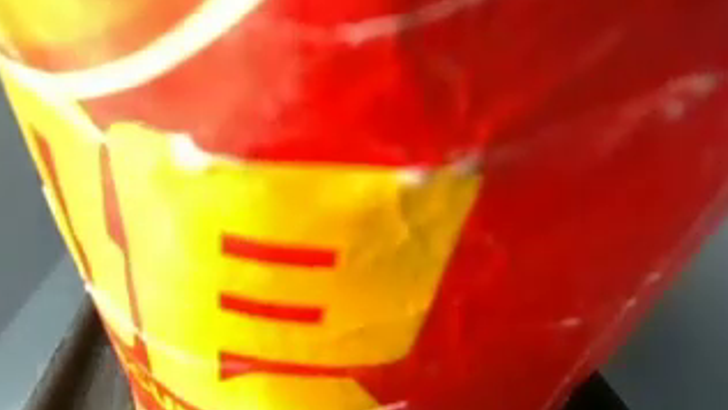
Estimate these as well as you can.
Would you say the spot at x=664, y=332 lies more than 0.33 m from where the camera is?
No
